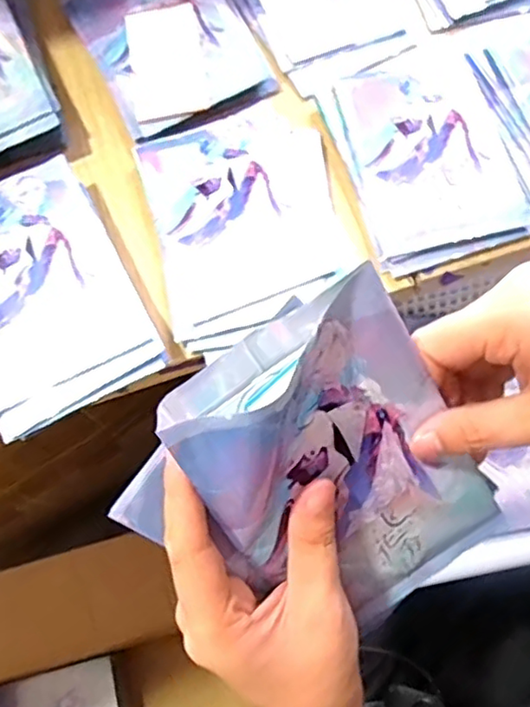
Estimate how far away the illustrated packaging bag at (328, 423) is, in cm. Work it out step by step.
Edges: (253, 333), (398, 600)
Actual size ≈ 13.9 cm
Size in the image = √((398 − 253)² + (600 − 333)²) = 304 px
Focal length ≈ 620 px
Distance = focal length × actual size / size in the image = 620 × 13.9 / 304 = 28.3 cm
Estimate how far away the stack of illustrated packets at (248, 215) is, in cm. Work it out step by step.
Edges: (140, 144), (213, 359)
Actual size ≈ 17.9 cm
Size in the image = √((213 − 140)² + (359 − 144)²) = 227 px
Distance = focal length × actual size / size in the image = 620 × 17.9 / 227 = 48.9 cm
